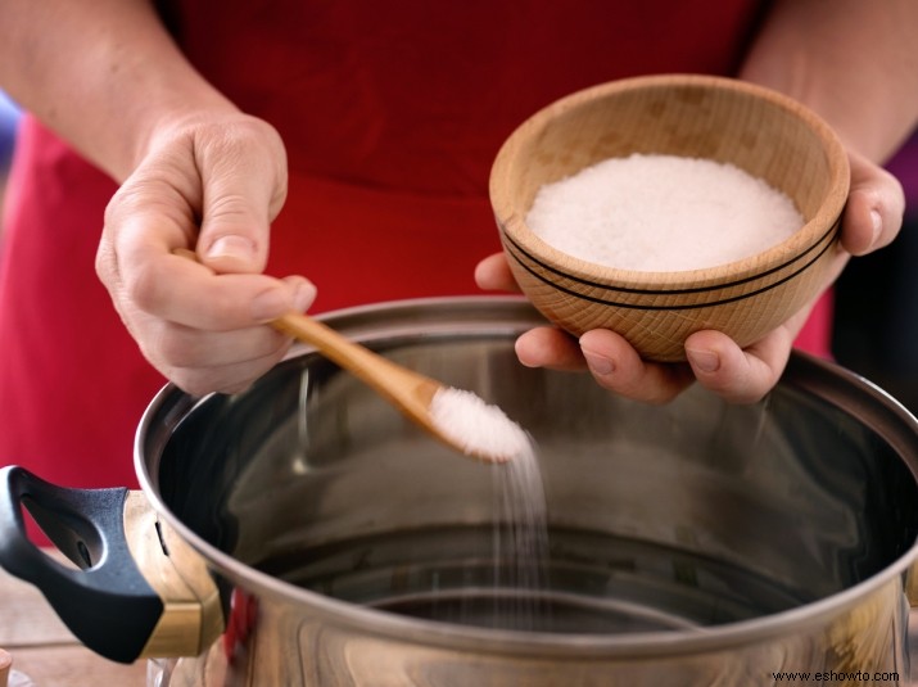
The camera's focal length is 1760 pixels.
Prompt: How far away from the viewer does the wooden bowl @ (681,134) sit?
Response: 67.3cm

Prompt: Which one's nearer, the spot at (308,179) or the spot at (145,269)?
Response: The spot at (145,269)

Prompt: how far away is the spot at (795,176) from the camera in this shot
Response: 64.4cm

Prompt: Along the viewing direction, how far away is the spot at (199,189)?
Response: 62.0cm

